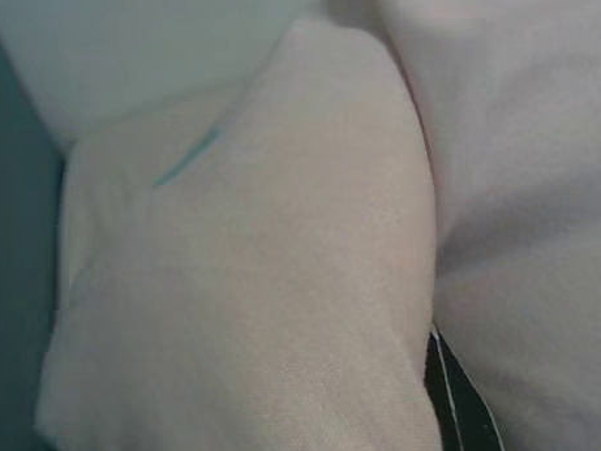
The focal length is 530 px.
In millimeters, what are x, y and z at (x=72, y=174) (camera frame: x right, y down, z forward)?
(-341, -76, 810)

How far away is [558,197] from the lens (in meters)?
0.093

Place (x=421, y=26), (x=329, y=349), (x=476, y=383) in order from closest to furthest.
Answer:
1. (x=329, y=349)
2. (x=476, y=383)
3. (x=421, y=26)

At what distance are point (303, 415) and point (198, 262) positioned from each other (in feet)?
0.079

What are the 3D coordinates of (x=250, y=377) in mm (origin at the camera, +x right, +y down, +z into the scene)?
(-6, 17, 60)

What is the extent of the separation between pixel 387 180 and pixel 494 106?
0.034 meters

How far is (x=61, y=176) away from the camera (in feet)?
2.598

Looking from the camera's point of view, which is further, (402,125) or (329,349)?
(402,125)

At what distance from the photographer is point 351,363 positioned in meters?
0.062

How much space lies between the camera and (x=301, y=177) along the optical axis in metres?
0.085

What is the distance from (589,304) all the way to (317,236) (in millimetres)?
44

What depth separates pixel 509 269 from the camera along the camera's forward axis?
92mm

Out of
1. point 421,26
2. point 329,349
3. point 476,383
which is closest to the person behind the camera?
point 329,349

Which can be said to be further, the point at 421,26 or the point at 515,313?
the point at 421,26

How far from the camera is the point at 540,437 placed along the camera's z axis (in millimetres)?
75

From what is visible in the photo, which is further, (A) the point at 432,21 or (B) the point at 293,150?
(A) the point at 432,21

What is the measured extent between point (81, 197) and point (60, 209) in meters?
0.036

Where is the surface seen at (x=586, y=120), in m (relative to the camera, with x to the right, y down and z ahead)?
(0.054, -0.020, 0.099)

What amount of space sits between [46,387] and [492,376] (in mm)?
67

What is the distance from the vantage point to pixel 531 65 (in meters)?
0.110

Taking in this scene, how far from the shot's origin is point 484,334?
87 mm

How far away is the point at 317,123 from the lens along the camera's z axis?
3.93 inches
